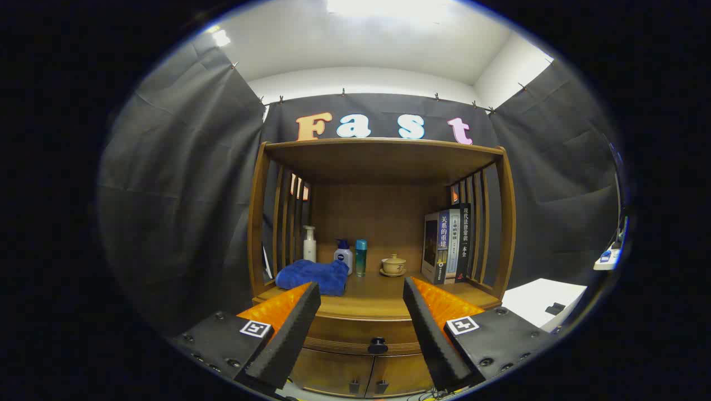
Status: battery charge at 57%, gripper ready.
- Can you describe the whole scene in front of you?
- I'm facing a wooden cabinet with an open shelf holding a blue cloth, some bottles, a small lidded pot and a few upright books. Colourful letters stand along its top, and dark curtains hang around it. Two gripper fingers with orange inner sides reach in from the bottom of the view.
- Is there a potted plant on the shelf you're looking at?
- No, there isn't.
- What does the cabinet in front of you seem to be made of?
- Wood.
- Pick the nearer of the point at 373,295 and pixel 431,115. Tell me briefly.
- The point at 373,295, by the look of it.
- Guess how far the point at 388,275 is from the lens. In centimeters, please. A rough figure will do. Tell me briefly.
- Roughly 56 cm from the viewpoint.
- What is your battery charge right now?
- 57%.
